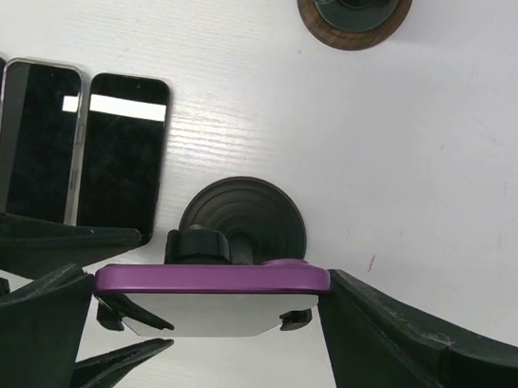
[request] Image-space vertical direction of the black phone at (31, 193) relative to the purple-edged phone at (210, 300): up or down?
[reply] up
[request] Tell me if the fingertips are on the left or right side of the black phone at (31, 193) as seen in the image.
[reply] right
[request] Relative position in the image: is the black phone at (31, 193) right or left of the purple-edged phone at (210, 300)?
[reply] left
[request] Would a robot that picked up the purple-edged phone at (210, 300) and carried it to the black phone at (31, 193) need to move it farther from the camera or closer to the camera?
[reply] farther
